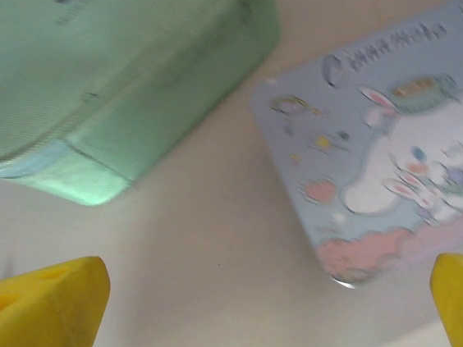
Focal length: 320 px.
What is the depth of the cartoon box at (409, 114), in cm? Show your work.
True span ≈ 12.4 cm
Endpoints: (375, 34), (462, 237)
Apparent span = √((462 − 375)² + (237 − 34)²) = 221 px
Depth = focal length × true span ÷ apparent span = 320 × 12.4 ÷ 221 = 18.0 cm
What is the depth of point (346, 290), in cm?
22.0
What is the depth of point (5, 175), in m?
0.19
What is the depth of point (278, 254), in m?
0.23
